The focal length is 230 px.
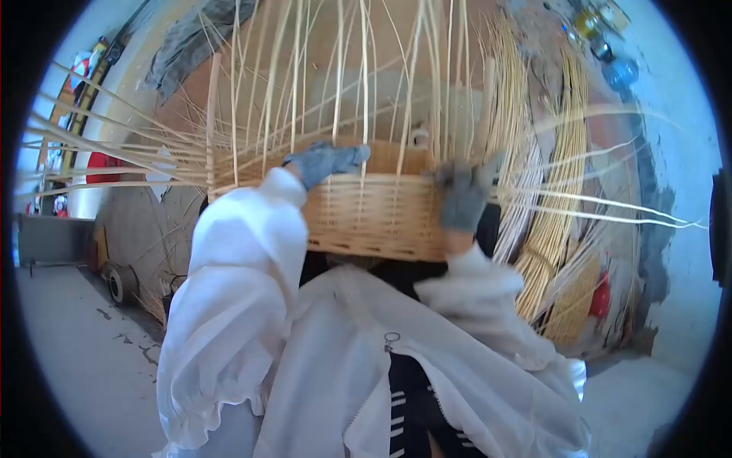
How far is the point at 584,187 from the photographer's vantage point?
2.779 ft

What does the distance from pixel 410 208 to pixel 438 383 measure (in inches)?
10.45

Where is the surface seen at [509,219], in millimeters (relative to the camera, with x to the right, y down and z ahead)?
(558, -30, 831)

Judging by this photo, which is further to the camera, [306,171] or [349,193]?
[349,193]

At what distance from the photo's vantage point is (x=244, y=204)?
0.698 ft

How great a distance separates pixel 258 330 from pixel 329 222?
0.213 m

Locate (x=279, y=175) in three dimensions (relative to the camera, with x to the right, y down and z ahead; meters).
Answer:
(-0.112, -0.062, 0.267)

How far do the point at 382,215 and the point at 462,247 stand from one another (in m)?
0.139

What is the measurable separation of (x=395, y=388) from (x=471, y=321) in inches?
6.98

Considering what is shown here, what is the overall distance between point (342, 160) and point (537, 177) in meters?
0.969

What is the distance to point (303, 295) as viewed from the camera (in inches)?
15.28

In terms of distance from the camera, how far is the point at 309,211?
0.379 metres

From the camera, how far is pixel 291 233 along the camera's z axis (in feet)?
0.876

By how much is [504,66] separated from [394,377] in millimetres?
1412

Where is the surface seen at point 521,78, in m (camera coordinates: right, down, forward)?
(0.816, -0.809, 0.886)

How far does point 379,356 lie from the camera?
0.241m

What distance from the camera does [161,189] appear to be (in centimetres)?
88.0

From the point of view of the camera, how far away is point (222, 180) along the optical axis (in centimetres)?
38.3

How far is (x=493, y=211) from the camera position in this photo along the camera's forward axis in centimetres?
41.7
